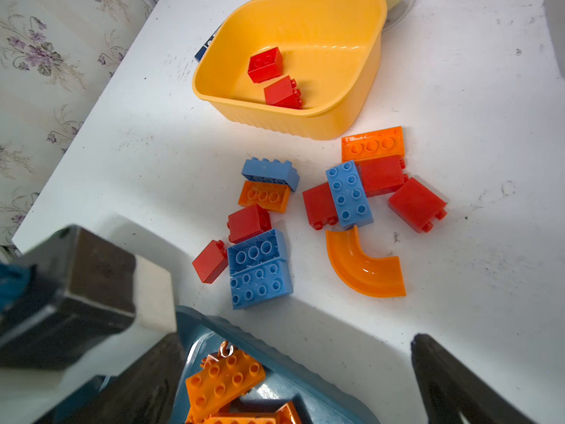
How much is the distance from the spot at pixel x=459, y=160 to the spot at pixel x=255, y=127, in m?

0.258m

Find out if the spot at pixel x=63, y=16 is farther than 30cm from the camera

Yep

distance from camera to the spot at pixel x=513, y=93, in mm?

220mm

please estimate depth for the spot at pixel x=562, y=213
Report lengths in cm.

17.8cm

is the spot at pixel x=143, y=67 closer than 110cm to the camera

Yep

